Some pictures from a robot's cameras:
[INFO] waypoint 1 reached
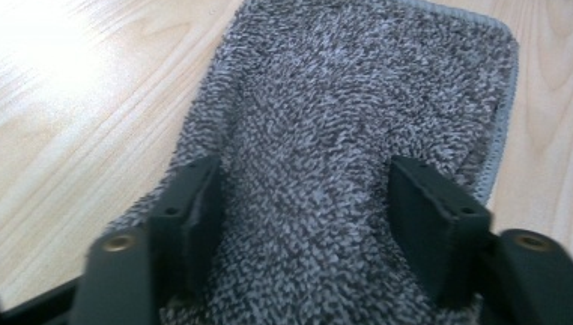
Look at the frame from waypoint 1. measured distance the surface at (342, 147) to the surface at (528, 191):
8.0 cm.
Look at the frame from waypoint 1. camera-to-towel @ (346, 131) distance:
10.9 cm.
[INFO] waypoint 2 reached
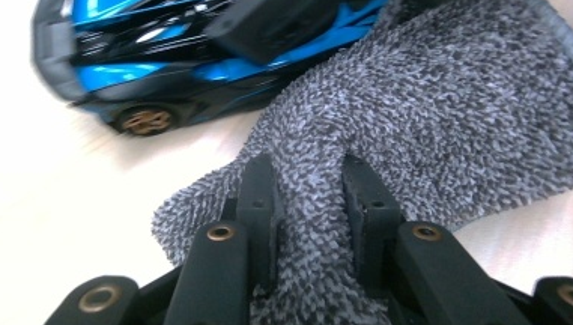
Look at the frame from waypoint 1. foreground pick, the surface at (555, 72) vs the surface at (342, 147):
The surface at (342, 147).
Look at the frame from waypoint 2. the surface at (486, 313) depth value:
5.0 cm.
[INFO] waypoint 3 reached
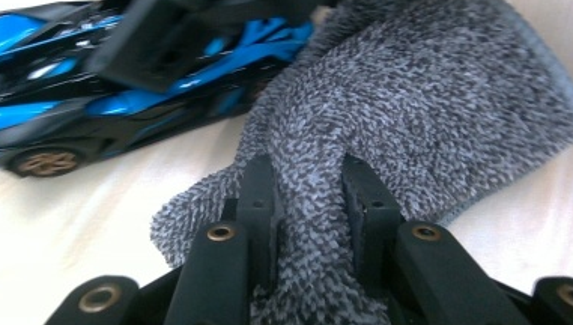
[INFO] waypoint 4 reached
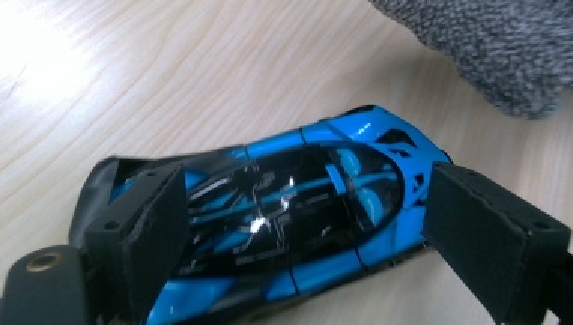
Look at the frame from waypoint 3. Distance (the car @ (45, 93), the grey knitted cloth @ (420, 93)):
12.6 cm.
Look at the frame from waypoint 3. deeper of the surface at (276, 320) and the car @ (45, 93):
The car @ (45, 93).
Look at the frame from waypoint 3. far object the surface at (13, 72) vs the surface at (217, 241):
The surface at (13, 72).
